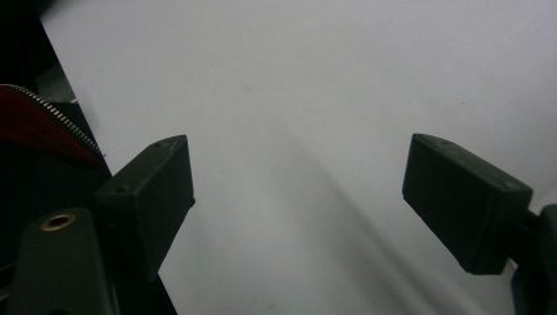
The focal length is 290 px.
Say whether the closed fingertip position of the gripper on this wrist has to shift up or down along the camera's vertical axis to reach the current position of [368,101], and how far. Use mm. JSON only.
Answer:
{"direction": "up", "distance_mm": 40}

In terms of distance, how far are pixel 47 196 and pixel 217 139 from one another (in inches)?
4.61

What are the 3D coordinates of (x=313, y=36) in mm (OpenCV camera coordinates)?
(25, -86, 201)

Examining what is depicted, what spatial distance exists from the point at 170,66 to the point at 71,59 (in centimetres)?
10.1

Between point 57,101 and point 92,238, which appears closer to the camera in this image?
point 92,238

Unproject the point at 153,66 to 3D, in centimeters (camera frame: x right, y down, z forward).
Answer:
(-9.7, -7.1, 22.0)

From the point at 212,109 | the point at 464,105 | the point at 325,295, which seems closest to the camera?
the point at 325,295

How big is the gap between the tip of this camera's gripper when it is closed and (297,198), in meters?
0.044

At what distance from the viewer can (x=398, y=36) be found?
0.187 m

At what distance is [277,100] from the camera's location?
0.183m

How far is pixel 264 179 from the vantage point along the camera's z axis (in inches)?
6.40

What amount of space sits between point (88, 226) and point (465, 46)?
208 mm

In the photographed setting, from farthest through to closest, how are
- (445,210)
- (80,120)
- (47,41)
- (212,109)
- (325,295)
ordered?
(47,41)
(80,120)
(212,109)
(325,295)
(445,210)

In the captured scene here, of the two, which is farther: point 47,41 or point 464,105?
point 47,41

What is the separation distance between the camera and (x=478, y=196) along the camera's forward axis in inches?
2.86

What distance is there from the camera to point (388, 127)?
16.0 cm

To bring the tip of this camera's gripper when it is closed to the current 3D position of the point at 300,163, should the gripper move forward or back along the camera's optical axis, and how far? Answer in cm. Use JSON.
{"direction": "forward", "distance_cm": 5.0}

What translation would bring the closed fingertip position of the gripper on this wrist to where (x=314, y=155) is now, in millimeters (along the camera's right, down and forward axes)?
(12, -8, 50)

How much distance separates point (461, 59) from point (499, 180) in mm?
130

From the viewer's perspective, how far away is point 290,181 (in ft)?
0.520

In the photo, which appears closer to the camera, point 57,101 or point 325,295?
point 325,295

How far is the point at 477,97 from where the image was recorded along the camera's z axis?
0.157 metres

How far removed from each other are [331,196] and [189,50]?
157 millimetres

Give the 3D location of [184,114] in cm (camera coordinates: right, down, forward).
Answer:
(-6.3, -2.9, 19.3)

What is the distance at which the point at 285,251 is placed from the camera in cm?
14.3

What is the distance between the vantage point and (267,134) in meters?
0.174

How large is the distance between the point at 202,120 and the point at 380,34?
0.430 feet
